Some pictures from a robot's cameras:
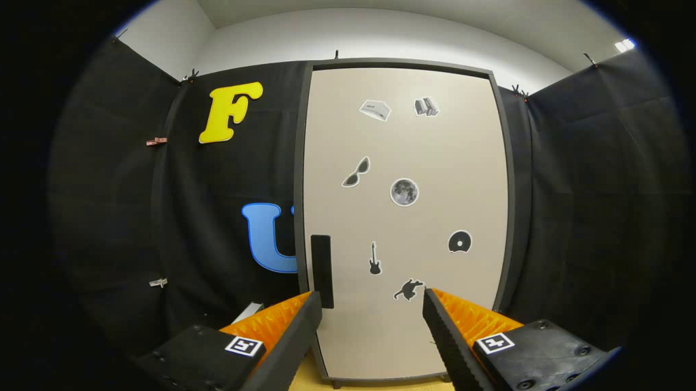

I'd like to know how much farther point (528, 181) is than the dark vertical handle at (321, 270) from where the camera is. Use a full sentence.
Relative to the camera, point (528, 181) is deeper than the dark vertical handle at (321, 270) by 18.8 in.
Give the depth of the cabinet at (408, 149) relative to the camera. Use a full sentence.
Seen from the camera, the cabinet at (408, 149) lies at a depth of 13.0 in.
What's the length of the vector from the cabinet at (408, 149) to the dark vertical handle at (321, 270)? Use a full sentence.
Measured in 3D, the distance from the cabinet at (408, 149) to the dark vertical handle at (321, 270) is 10.2 in.
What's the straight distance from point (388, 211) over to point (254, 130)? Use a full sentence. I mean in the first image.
A straight line from point (388, 211) to point (254, 130) would be 28.3 in long.
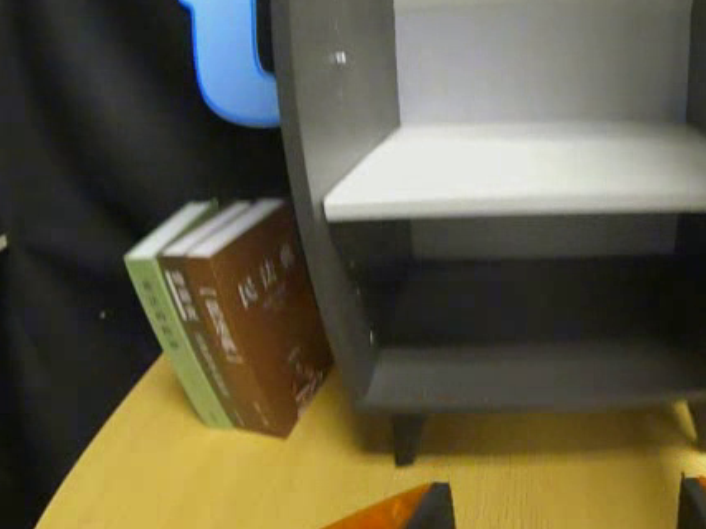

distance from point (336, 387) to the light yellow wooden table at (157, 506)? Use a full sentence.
The estimated distance from the light yellow wooden table at (157, 506) to point (336, 387) is 9.0 in.
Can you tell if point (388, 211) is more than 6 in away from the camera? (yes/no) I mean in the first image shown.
yes
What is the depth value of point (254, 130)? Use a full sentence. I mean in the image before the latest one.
Seen from the camera, point (254, 130) lies at a depth of 31.6 in.
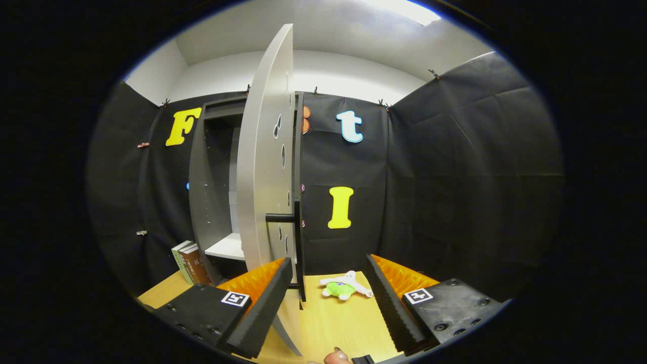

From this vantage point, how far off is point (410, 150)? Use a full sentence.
From where the picture was taken, point (410, 150) is about 39.8 in away.
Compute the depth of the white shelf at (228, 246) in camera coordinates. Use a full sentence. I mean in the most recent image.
From where the picture was taken, the white shelf at (228, 246) is about 21.1 in away.
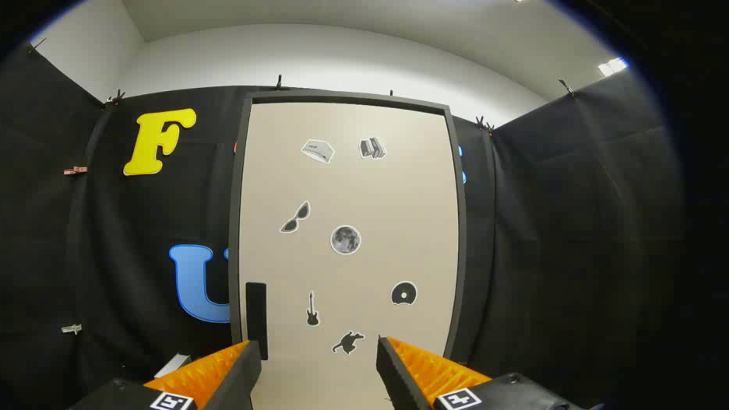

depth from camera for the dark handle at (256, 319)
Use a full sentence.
The dark handle at (256, 319) appears at a camera distance of 12.1 in.
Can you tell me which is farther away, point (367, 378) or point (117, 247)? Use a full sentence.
Measured from the camera, the farther of point (367, 378) and point (117, 247) is point (117, 247).
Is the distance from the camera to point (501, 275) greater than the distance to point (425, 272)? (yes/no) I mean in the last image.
yes
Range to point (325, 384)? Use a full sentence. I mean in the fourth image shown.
The range from the camera to point (325, 384) is 12.3 in.
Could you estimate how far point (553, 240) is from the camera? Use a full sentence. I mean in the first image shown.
The distance between the camera and point (553, 240) comes out to 27.1 in.
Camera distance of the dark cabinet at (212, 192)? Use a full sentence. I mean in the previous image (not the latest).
The depth of the dark cabinet at (212, 192) is 22.3 in.
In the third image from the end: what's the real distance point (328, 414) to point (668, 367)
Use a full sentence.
The distance of point (328, 414) from point (668, 367) is about 12.2 in.
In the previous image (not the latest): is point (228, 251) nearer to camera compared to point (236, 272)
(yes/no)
yes
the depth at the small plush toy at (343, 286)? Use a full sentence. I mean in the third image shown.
Along the camera's viewing axis, the small plush toy at (343, 286) is 25.1 in out.
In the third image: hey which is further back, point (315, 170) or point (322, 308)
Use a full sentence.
Of point (315, 170) and point (322, 308), the camera is farther from point (315, 170).
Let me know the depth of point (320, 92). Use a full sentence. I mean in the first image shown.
The camera is separated from point (320, 92) by 13.7 in.
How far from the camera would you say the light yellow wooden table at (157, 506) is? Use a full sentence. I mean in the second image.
The light yellow wooden table at (157, 506) appears at a camera distance of 16.5 in.
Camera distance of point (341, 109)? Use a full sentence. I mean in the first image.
Point (341, 109) has a depth from the camera of 13.5 in.
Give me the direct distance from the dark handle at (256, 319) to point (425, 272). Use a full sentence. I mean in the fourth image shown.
From the dark handle at (256, 319) to point (425, 272) it is 10.5 in.
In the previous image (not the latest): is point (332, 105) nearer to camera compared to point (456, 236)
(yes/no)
no
